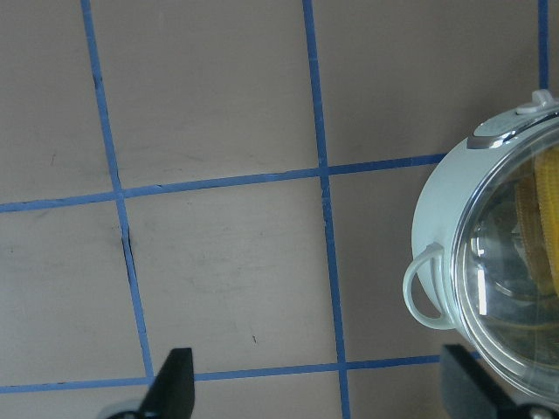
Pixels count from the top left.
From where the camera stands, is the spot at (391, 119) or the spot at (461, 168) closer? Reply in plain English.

Pretty sure it's the spot at (461, 168).

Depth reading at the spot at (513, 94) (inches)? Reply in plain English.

That's 16.8 in.

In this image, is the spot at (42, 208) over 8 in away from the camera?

Yes

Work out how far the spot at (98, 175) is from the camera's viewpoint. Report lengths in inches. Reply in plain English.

Roughly 18.4 in from the viewpoint.

